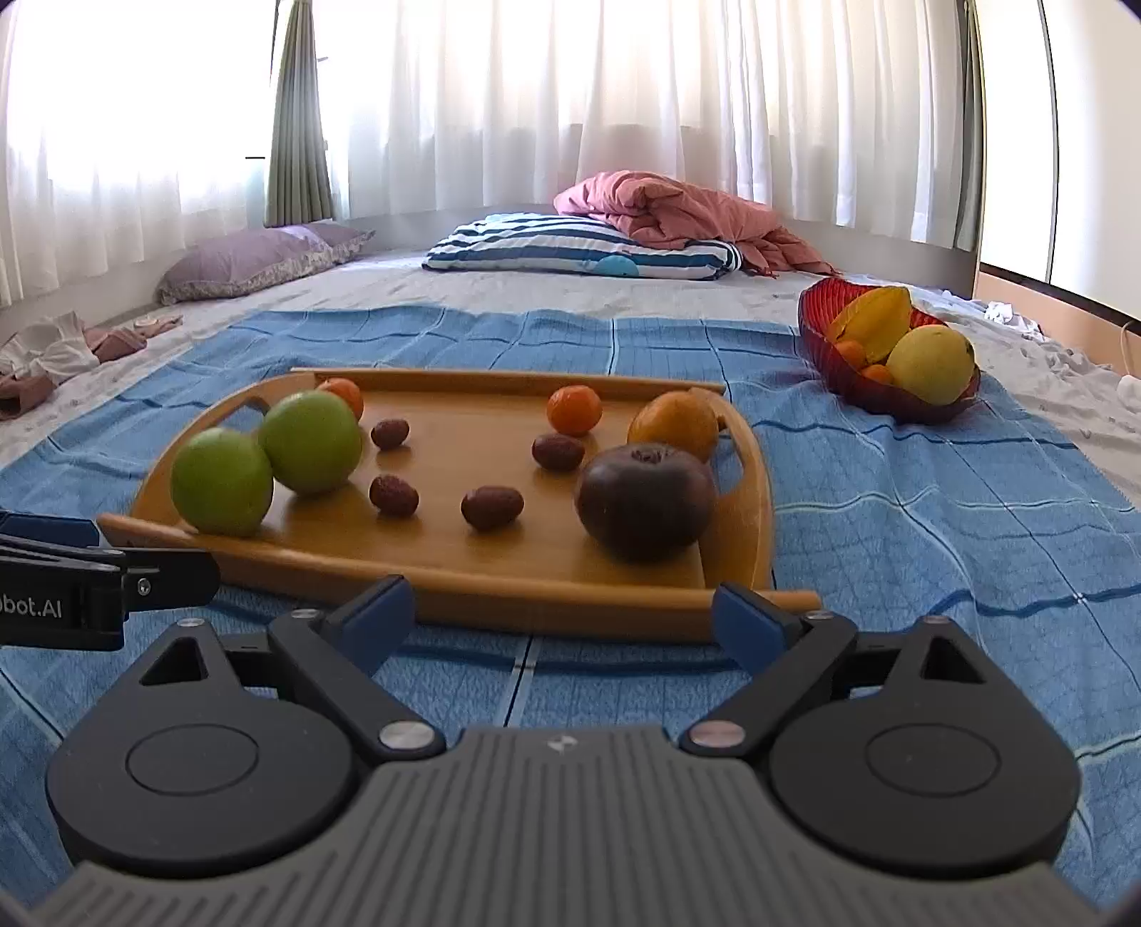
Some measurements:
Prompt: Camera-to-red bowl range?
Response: 45.3 cm from the camera.

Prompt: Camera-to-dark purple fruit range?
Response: 22.4 cm from the camera.

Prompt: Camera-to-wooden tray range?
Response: 20.2 cm from the camera.

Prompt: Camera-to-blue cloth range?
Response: 24.7 cm from the camera.

